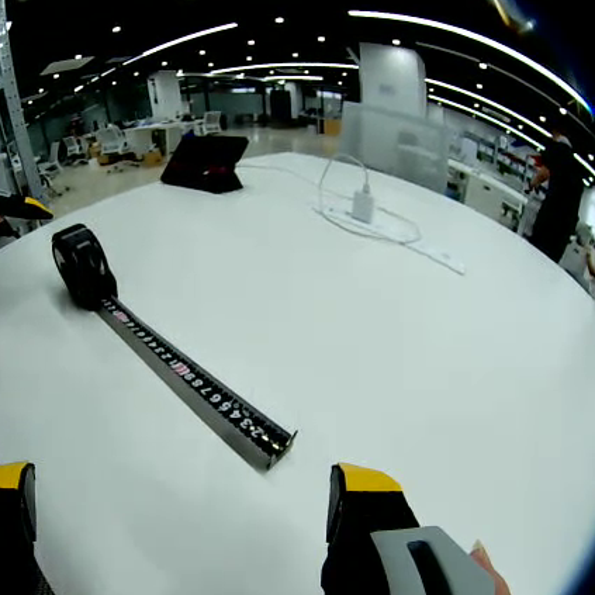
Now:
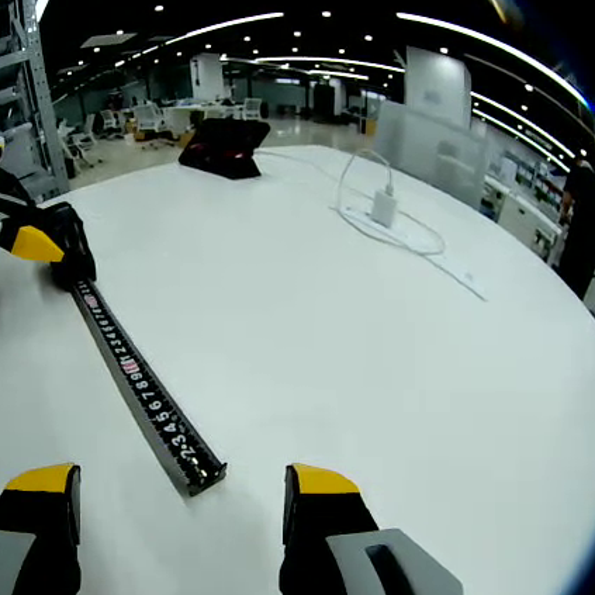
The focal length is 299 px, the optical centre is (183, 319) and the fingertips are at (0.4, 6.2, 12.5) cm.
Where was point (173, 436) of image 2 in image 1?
[240, 421]
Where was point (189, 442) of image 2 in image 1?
[255, 423]
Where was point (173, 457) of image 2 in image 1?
[247, 438]
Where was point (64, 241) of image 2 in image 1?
[88, 260]
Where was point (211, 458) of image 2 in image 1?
[280, 431]
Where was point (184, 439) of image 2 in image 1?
[251, 421]
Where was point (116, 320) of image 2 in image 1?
[151, 330]
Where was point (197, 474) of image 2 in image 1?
[272, 448]
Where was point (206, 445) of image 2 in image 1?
[272, 422]
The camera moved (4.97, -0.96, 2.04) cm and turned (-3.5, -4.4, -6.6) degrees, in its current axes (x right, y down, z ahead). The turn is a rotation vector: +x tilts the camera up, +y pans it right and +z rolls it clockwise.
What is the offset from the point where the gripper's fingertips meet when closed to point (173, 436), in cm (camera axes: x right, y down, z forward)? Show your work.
Same point in image 1: (240, 421)
Lens distortion: small
Corrected for the turn = (240, 421) rotated by (3.5, 4.4, 6.6) degrees = (252, 410)
Shift in x = 252 − 173 = 79 px
Pixels from centre = 252 − 183 = 69 px
Depth = (focal length × move right − pixels from centre × move ahead) / shift = (299 × 4.97 − 69 × 2.04) / 79 = (1486.03 − 140.76) / 79 = 1345.27 / 79 = 17.0 cm
Right of the camera ≈ -0.6 cm
Down from the camera ≈ 7.1 cm
Offset = (right, down, depth) − fingertips = (-0.6, 7.1, 17.0) − (0.4, 6.2, 12.5) = (-1.0, 0.9, 4.5) cm
Between the fingers? no
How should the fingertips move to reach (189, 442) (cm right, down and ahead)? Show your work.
Same point in image 1: (255, 423)
Lens distortion: small
Corrected for the turn = (255, 423) rotated by (3.5, 4.4, 6.6) degrees = (267, 414)
Shift in x = 267 − 189 = 78 px
Pixels from centre = 267 − 183 = 84 px
Depth = (focal length × move right − pixels from centre × move ahead) / shift = (299 × 4.97 − 84 × 2.04) / 78 = (1486.03 − 171.36) / 78 = 1314.67 / 78 = 16.9 cm
Right of the camera ≈ 0.4 cm
Down from the camera ≈ 7.4 cm
Offset = (right, down, depth) − fingertips = (0.4, 7.4, 16.9) − (0.4, 6.2, 12.5) = (0.0, 1.2, 4.4) cm
Between the fingers? no
